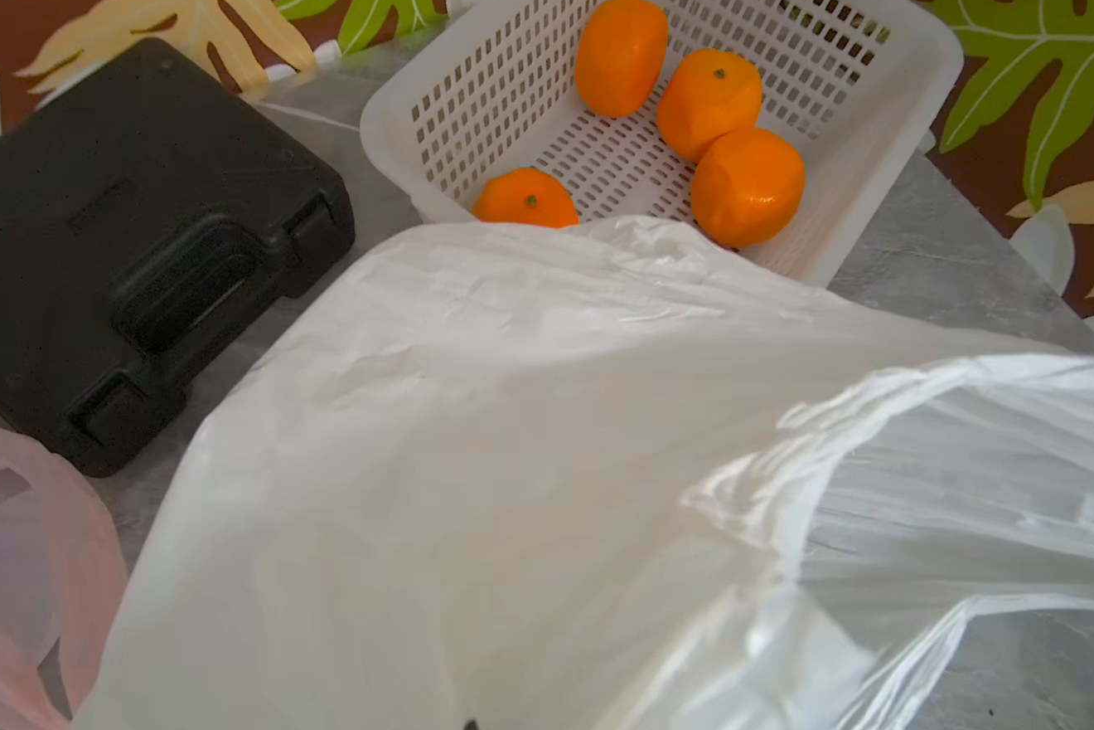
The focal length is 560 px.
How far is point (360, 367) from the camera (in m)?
0.160
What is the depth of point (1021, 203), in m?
0.497
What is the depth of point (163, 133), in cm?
35.7
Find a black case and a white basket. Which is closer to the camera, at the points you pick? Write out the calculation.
Black case: at (87, 257), depth ≈ 32.3 cm
White basket: at (479, 112), depth ≈ 40.0 cm
Depths: 32.3 < 40.0
Closer to the camera: black case
